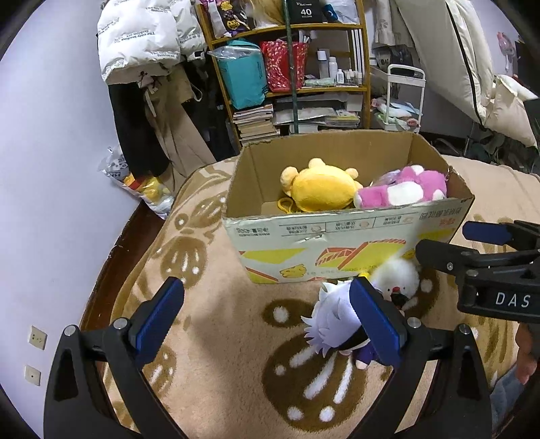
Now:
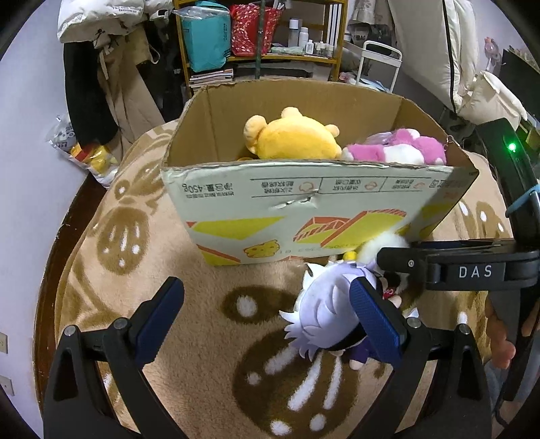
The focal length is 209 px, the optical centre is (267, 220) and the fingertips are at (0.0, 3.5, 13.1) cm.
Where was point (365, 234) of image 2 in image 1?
[373, 259]
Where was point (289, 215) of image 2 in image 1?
[309, 247]
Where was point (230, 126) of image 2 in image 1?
[270, 173]
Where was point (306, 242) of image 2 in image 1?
[326, 266]
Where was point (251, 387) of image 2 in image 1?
[277, 376]
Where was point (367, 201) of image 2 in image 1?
[365, 235]
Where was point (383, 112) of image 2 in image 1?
[396, 150]
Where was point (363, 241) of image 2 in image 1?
[373, 265]
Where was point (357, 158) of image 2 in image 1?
[364, 200]
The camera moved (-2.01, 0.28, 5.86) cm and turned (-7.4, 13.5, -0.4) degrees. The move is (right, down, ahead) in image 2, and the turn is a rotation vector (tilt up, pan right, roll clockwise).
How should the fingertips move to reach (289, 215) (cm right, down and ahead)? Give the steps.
In image 1: (309, 247)
Lens distortion: small
Without the rotation = (309, 247) rotated by (7.4, -13.5, 0.4) degrees = (259, 220)
Disparity in x = 259 - 289 = -30 px
Pixels from centre = 259 - 267 = -8 px
Depth = (focal length * move right - pixels from centre * move ahead) / disparity = (209 * (-2.01) - (-8) * 5.86) / (-30) = (-420.09 - (-46.88)) / (-30) = -373.21 / (-30) = 12.4 cm
Right of the camera = (x - centre x) * depth / focal length = (289 - 267) * 12.4 / 209 = 1.3 cm
Down from the camera = (y - centre y) * depth / focal length = (215 - 220) * 12.4 / 209 = -0.3 cm
From the fingertips = (right, down, depth) - fingertips = (1.3, -0.3, 12.4) - (0.0, 3.5, 13.1) = (1.3, -3.8, -0.7) cm
If I closed now, would that point be between the fingertips? no
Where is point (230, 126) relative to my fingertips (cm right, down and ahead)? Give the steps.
In image 1: (270, 173)
Lens distortion: too large to triangulate
Estimated depth ~ 21.3 cm
Right of the camera ~ -4.1 cm
Down from the camera ~ -10.4 cm
From the fingertips = (right, down, depth) - fingertips = (-4.1, -10.4, 21.3) - (0.0, 3.5, 13.1) = (-4.1, -13.9, 8.2) cm
If I closed now, would that point be between the fingertips? no
